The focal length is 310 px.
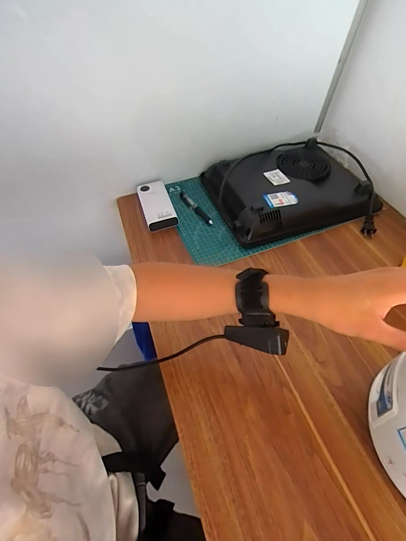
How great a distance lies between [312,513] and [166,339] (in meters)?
0.300

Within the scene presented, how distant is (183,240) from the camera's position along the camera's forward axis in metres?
0.664

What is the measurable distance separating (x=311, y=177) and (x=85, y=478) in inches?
27.16

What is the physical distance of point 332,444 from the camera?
403mm

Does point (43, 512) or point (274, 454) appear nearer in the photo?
point (43, 512)

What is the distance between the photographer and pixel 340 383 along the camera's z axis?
1.490 feet

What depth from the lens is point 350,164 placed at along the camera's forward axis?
2.616 ft

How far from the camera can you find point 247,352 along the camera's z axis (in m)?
0.487

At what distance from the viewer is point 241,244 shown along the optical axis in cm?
63.5

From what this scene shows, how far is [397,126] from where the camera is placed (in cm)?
73.6

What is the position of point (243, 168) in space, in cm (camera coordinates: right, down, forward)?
(9.7, -24.4, 72.9)

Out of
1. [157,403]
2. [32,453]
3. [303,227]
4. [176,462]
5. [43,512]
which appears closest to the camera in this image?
[43,512]

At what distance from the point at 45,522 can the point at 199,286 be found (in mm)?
250

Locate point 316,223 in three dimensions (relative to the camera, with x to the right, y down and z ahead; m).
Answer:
(0.246, -0.101, 0.664)

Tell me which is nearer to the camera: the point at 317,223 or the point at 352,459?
the point at 352,459

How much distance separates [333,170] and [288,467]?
0.618 metres

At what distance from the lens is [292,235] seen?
649 mm

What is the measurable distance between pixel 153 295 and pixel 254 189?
0.504 metres

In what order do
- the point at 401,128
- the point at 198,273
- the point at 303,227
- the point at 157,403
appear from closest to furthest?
the point at 198,273 → the point at 157,403 → the point at 303,227 → the point at 401,128

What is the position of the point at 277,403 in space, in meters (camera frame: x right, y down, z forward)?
(0.106, 0.190, 0.438)

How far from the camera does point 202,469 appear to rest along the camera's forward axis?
388mm

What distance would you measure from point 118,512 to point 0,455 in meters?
0.300

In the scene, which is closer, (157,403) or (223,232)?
(157,403)
